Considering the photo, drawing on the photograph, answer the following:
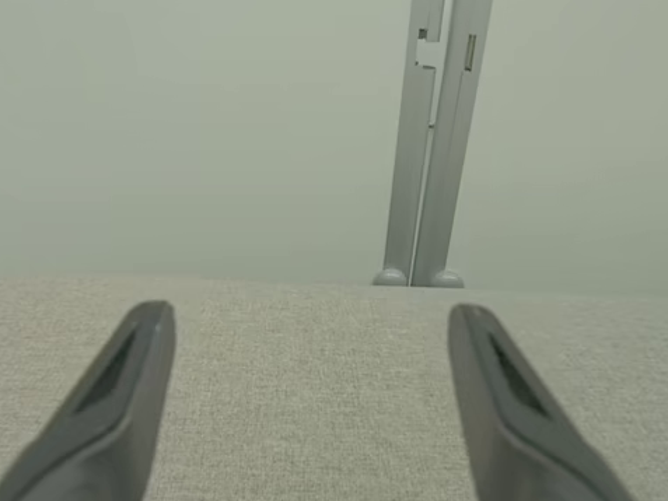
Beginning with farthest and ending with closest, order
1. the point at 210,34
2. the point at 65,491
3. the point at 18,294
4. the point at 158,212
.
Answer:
the point at 158,212
the point at 210,34
the point at 18,294
the point at 65,491

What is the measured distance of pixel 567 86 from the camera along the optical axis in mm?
731

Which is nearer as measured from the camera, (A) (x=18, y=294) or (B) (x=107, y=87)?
(A) (x=18, y=294)

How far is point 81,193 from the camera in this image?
751 mm

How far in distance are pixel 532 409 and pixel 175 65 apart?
676 mm

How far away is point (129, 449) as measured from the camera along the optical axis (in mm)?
79

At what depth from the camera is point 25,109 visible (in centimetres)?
71.0

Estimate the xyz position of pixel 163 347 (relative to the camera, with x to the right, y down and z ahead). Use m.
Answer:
(-0.024, 0.014, 0.096)

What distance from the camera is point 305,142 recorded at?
743 millimetres

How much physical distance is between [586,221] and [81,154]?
0.565 metres

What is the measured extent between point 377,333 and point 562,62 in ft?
1.457

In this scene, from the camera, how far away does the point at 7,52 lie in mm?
686

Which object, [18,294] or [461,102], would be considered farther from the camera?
[461,102]

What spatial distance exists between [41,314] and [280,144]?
15.12 inches

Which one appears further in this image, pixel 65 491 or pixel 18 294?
pixel 18 294

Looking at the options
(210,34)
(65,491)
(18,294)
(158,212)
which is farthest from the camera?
(158,212)

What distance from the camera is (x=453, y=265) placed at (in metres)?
0.813

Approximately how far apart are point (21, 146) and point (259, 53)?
27.7 cm

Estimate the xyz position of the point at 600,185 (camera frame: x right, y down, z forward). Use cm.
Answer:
(29.2, -7.1, 77.8)

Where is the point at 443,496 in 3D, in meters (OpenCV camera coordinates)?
(0.046, 0.104, 0.286)

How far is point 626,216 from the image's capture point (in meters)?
0.793

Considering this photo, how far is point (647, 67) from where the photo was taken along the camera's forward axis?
2.388 feet

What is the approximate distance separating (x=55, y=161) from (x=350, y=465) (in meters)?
0.568
